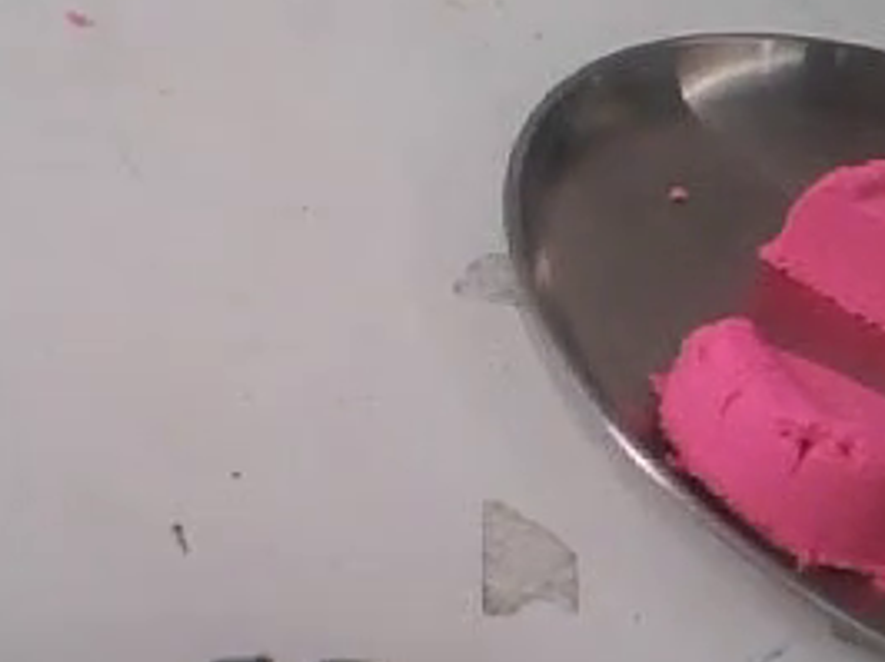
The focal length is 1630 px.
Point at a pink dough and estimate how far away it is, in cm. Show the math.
Pixel: (833, 470)
Edges: (777, 543), (857, 385)
Apparent size = sqrt((857 - 777)^2 + (543 - 385)^2) = 177 px
Real size: about 3.9 cm
Depth = focal length * real size / apparent size = 1630 * 3.9 / 177 = 35.9 cm
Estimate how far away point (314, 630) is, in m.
0.315
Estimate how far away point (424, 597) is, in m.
0.328
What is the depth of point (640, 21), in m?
0.521
